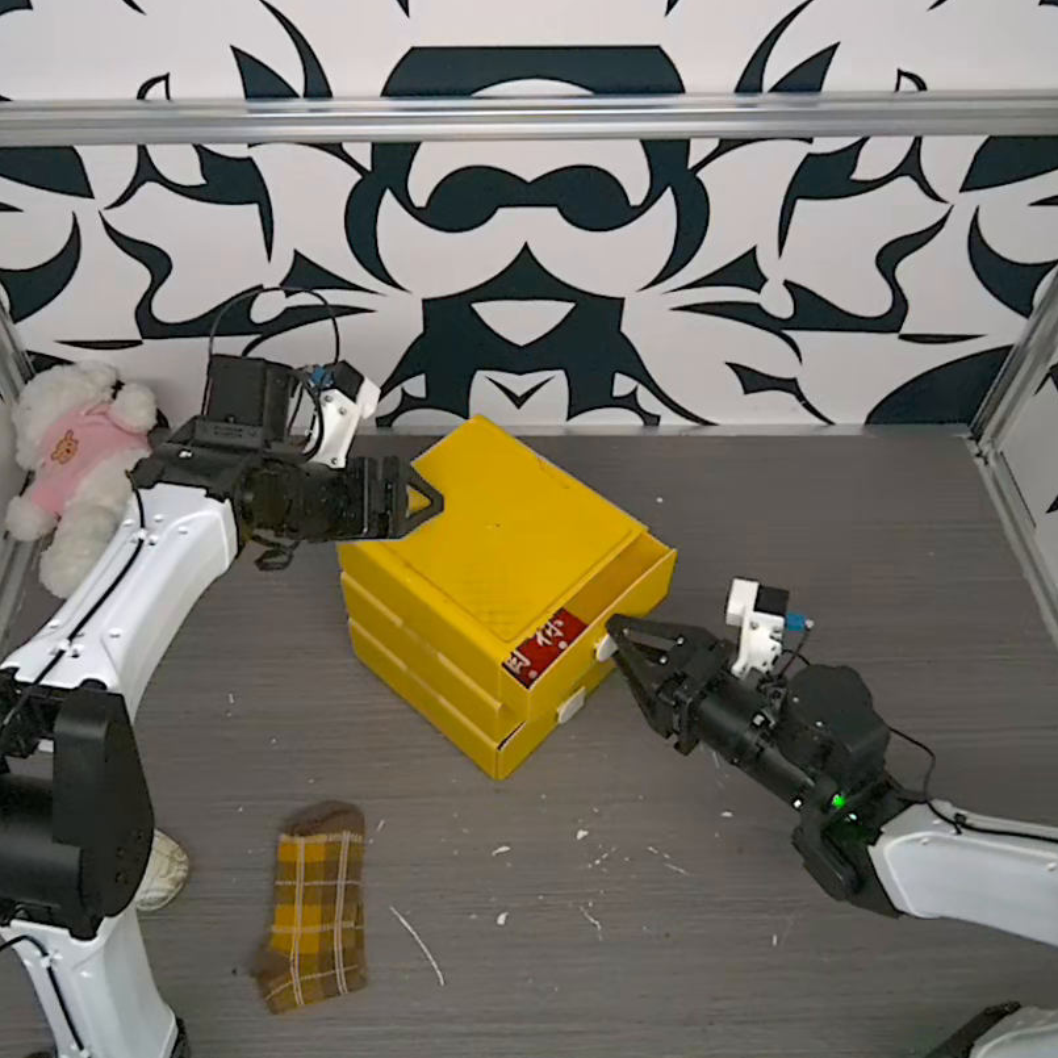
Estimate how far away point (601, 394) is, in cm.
123.1
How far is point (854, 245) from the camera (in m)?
1.079
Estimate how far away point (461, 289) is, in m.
1.115
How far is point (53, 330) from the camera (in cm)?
114.0
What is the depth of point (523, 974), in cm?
83.4
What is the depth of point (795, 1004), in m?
0.823
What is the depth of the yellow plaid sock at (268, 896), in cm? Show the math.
Actual span ≈ 13.1 cm
Edge pixels: (256, 974), (279, 818)
Span in pixels = sqrt((279 - 256)^2 + (974 - 818)^2) = 158 px
Focal length ≈ 1000 px
Depth = focal length * actual span / span in pixels = 1000 * 13.1 / 158 = 82.9 cm
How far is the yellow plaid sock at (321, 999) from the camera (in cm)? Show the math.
Actual span ≈ 7.7 cm
Edge pixels: (275, 1015), (367, 983)
Span in pixels = sqrt((367 - 275)^2 + (1015 - 983)^2) = 97 px
Depth = focal length * actual span / span in pixels = 1000 * 7.7 / 97 = 79.4 cm
